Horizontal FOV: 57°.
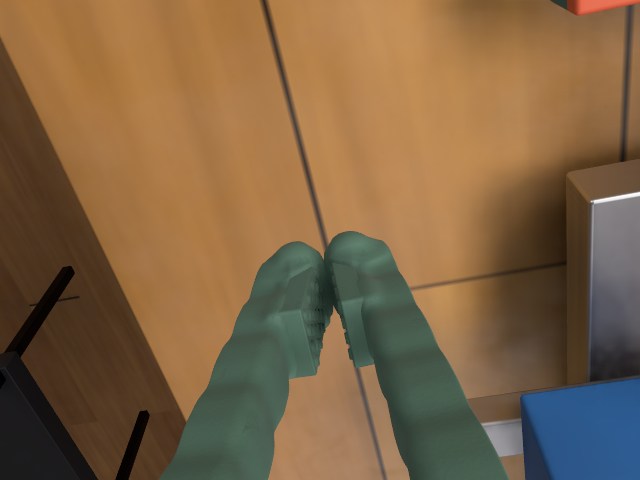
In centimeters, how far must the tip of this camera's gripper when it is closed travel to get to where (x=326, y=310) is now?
1.0

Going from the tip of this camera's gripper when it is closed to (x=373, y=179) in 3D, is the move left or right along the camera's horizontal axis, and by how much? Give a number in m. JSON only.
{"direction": "right", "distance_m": 0.022}

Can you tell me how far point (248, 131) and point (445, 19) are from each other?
9.4 centimetres

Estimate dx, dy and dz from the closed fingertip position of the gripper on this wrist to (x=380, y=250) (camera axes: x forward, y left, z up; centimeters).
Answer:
(-1.4, -1.4, 0.9)

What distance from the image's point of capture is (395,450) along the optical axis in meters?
0.369

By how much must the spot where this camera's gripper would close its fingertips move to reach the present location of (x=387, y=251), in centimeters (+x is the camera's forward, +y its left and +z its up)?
(-1.4, -1.6, 0.9)

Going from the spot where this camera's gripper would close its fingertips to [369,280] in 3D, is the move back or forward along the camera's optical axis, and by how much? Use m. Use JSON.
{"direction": "back", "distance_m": 0.029}

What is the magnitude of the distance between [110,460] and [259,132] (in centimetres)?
187.8

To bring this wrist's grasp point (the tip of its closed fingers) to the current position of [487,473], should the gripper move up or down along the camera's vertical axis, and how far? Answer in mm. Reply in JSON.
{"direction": "down", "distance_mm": 19}

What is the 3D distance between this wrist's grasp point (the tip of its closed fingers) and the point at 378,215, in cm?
11.5

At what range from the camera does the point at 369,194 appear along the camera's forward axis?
10.90 inches

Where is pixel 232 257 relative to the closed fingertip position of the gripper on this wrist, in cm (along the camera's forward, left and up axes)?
(12.3, 4.6, 0.3)

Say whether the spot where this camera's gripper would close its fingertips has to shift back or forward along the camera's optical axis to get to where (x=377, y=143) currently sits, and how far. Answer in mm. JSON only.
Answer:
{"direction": "forward", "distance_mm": 90}

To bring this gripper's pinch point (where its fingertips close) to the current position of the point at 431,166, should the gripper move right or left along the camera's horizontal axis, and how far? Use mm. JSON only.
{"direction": "right", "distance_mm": 48}

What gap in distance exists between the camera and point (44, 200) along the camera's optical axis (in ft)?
4.548

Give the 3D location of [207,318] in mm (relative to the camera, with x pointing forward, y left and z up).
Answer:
(317, 60, -42)

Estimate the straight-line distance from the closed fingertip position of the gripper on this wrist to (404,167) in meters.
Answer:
0.112

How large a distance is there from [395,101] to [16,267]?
1472 mm

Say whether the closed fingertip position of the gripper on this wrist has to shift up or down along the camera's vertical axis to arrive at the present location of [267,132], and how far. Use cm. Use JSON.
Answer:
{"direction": "up", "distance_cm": 5.9}

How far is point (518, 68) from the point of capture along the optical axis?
0.245 m
